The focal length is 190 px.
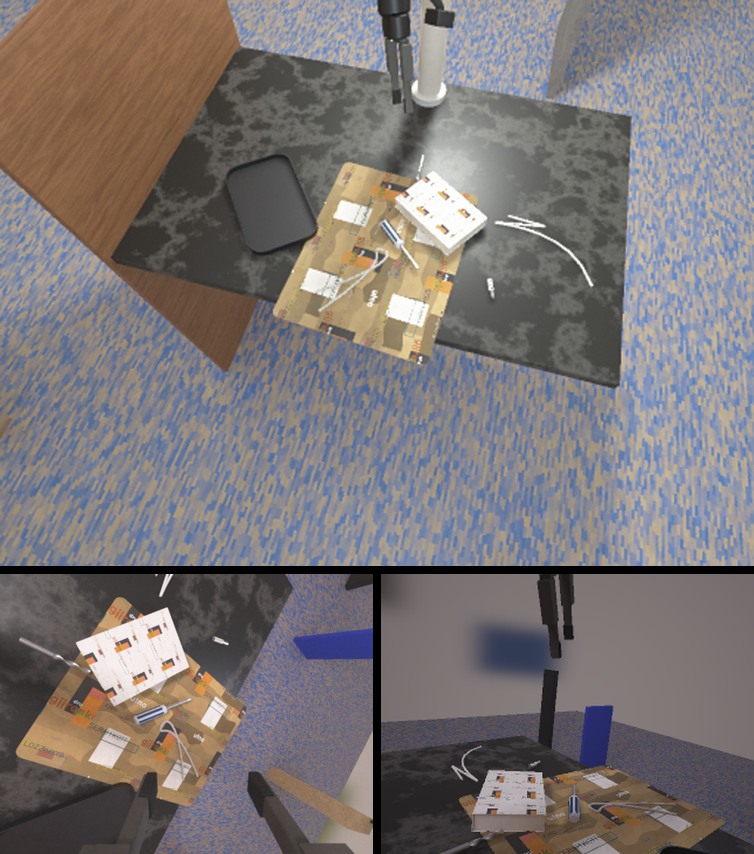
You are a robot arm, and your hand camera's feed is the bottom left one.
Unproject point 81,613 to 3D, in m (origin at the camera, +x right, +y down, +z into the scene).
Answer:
(-0.179, -0.172, 0.324)

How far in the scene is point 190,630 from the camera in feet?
1.397

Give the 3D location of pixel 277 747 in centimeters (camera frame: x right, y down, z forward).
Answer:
(107.7, 39.6, 223.4)

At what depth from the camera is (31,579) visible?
0.935 feet

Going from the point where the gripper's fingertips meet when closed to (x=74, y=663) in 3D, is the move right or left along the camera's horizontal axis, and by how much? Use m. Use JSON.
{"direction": "left", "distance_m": 0.205}

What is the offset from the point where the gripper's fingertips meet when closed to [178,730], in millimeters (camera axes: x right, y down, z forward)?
(-30, -4, 346)

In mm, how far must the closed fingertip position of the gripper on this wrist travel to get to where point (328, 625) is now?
2796

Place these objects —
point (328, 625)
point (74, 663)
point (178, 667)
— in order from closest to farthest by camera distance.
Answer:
point (74, 663), point (178, 667), point (328, 625)

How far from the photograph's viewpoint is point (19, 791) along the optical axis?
34.2 cm

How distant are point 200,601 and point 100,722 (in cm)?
34.0

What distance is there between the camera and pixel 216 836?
6.799 ft

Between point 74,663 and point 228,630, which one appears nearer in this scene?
point 74,663

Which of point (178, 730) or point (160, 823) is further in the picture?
point (160, 823)

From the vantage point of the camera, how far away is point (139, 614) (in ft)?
1.203

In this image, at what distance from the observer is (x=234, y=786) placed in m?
2.017

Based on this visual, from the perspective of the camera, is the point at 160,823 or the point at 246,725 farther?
the point at 246,725

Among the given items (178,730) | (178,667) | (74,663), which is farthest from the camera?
(178,730)

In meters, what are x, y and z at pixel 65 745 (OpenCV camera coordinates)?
(-0.228, 0.060, 0.359)

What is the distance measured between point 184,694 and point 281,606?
0.389 m

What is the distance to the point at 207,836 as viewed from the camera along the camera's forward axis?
6.550 ft

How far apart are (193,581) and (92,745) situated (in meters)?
0.404

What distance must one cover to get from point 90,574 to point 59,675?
0.176 metres

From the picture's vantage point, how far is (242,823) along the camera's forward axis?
2252mm

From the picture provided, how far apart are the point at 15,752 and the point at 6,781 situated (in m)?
0.056

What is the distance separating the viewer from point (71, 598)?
1.027 feet

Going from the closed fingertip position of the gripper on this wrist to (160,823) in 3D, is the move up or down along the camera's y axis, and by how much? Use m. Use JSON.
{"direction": "down", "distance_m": 0.254}

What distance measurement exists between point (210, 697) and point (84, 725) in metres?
0.298
